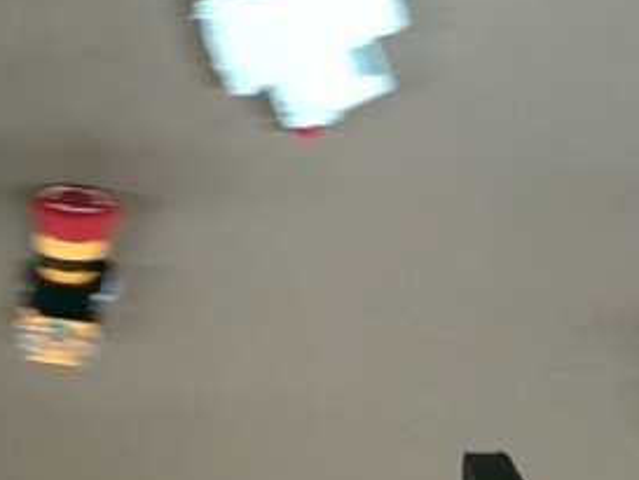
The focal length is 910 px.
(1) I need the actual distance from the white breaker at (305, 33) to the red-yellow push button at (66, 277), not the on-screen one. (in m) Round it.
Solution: 0.15 metres.
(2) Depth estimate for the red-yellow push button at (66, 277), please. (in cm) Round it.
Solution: 40 centimetres.
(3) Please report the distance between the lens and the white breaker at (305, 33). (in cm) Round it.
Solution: 37 centimetres.
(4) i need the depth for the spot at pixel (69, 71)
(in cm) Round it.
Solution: 40 centimetres.
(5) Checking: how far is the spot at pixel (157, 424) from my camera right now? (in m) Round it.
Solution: 0.46 metres.
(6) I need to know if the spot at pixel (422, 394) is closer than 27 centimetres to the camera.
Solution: No.
